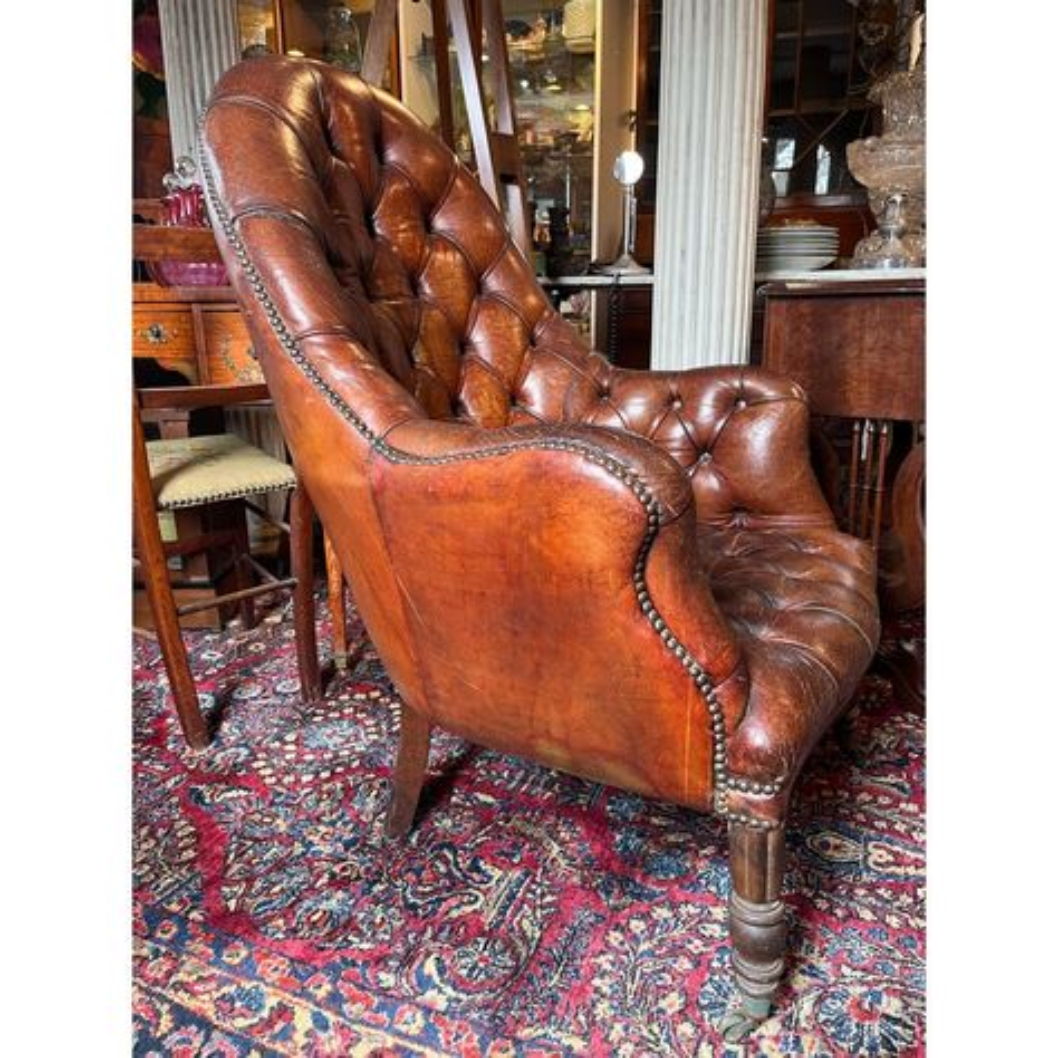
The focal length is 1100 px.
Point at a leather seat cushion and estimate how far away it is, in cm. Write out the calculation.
Location: (793, 632)
Edge pixels: (789, 777), (793, 527)
Apparent size = √((793 − 789)² + (777 − 527)²) = 250 px
True size ≈ 26.6 cm
Depth = focal length × true size / apparent size = 1100 × 26.6 / 250 = 117.0 cm
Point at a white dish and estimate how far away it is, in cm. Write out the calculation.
Location: (795, 262)
Edge pixels: (757, 264), (835, 260)
Apparent size = √((835 − 757)² + (264 − 260)²) = 78 px
True size ≈ 15.8 cm
Depth = focal length × true size / apparent size = 1100 × 15.8 / 78 = 222.8 cm
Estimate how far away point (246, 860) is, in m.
1.34
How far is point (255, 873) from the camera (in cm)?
132.2
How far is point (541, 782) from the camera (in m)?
1.50
